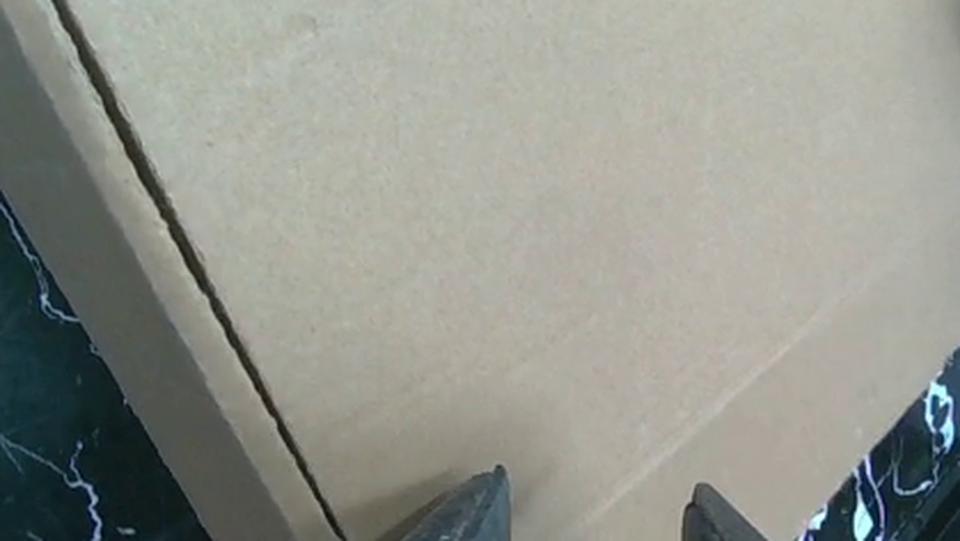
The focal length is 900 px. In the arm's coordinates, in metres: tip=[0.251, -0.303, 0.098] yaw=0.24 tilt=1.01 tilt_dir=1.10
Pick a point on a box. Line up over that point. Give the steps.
Box: at (576, 161)
Spot straight below the gripper: (524, 481)
Offset right in the image ≈ 0.011 m
Offset up in the image ≈ 0.056 m
Image right, in the arm's axes = (cos(yaw), sin(yaw)) = (cos(0.24), sin(0.24)) = (0.971, 0.238)
Image up, in the arm's axes = (-sin(yaw), cos(yaw)) = (-0.238, 0.971)
Move = offset right × image right + offset up × image up = 0.011 × (0.971, 0.238) + 0.056 × (-0.238, 0.971) = (-0.003, 0.057) m
New position = tip + move = (0.251, -0.303) + (-0.003, 0.057) = (0.248, -0.246) m
Distance to move = √((-0.003)² + 0.057²) = 0.057 m
Lined up to begin with (within 0.02 m)? 0.057 ≥ 0.02, so no
